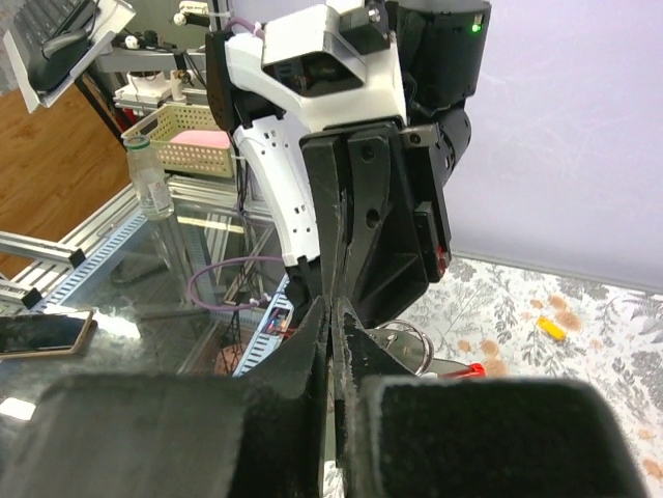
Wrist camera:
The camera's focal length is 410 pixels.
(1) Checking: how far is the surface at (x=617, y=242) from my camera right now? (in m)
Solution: 0.758 m
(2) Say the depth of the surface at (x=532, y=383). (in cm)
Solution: 3.4 cm
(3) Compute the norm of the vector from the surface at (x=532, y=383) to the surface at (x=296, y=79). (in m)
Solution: 0.196 m
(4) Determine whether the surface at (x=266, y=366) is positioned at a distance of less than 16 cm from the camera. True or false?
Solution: true
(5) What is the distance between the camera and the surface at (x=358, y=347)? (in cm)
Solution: 9.6 cm
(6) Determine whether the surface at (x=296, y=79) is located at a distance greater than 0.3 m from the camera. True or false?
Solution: false
